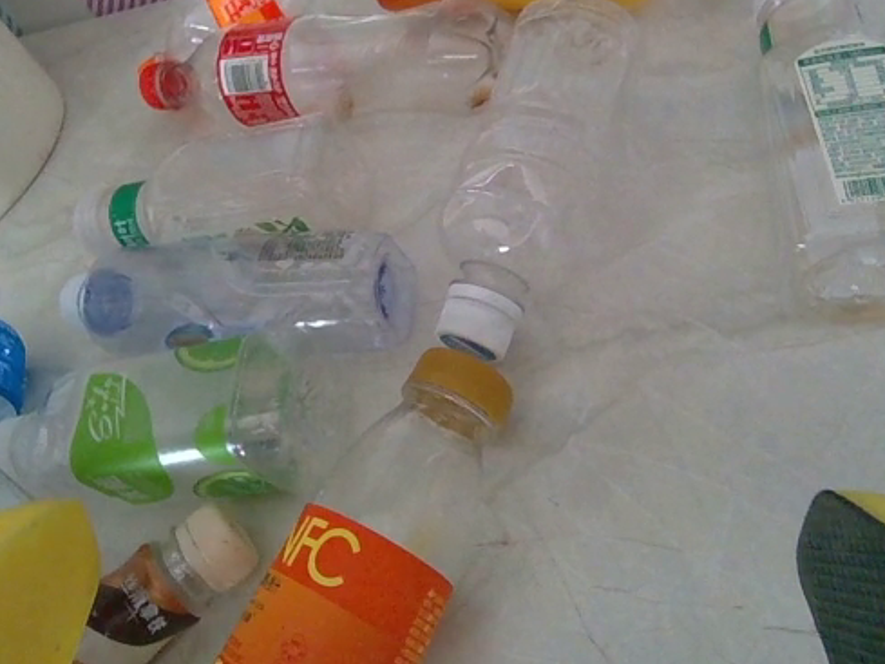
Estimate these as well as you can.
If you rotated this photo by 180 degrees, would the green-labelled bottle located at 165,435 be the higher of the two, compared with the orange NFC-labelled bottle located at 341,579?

no

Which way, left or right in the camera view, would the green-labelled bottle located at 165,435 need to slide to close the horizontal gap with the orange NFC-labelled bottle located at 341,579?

right

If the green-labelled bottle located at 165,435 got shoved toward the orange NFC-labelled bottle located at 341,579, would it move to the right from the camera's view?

yes

